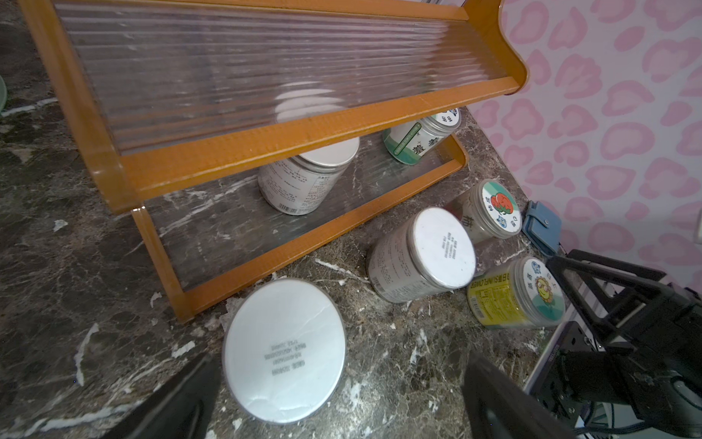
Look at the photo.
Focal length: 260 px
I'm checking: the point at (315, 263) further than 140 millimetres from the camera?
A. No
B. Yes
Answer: B. Yes
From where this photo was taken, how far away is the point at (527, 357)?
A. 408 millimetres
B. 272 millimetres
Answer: A. 408 millimetres
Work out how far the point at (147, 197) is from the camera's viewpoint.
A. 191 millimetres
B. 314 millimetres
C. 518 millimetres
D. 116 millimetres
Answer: D. 116 millimetres
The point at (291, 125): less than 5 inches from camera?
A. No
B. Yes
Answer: A. No
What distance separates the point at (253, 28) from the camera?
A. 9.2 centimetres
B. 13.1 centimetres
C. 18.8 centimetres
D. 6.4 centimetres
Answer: C. 18.8 centimetres
